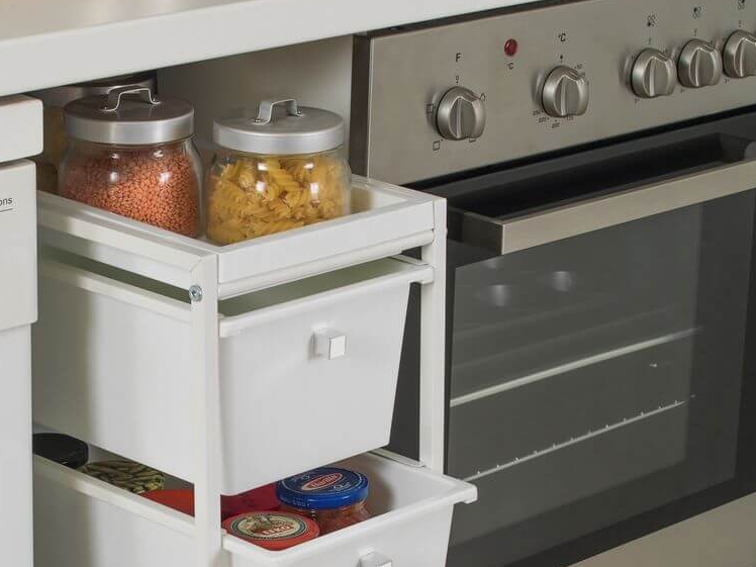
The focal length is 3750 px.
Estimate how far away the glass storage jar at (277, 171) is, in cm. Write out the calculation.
Endpoints: (206, 176), (350, 175)
True span ≈ 10.2 cm
Span in the image = sqrt((350 - 206)^2 + (176 - 175)^2) = 144 px
Distance from the camera = focal length * true span / span in the image = 3750 * 10.2 / 144 = 265.6 cm
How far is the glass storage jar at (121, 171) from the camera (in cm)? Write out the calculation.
Endpoints: (138, 85), (138, 222)
True span ≈ 9.7 cm
Span in the image = 222 - 85 = 137 px
Distance from the camera = focal length * true span / span in the image = 3750 * 9.7 / 137 = 265.5 cm
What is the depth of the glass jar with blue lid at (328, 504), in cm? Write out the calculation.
Endpoints: (276, 494), (369, 494)
True span ≈ 6.8 cm
Span in the image = 369 - 276 = 93 px
Distance from the camera = focal length * true span / span in the image = 3750 * 6.8 / 93 = 274.2 cm
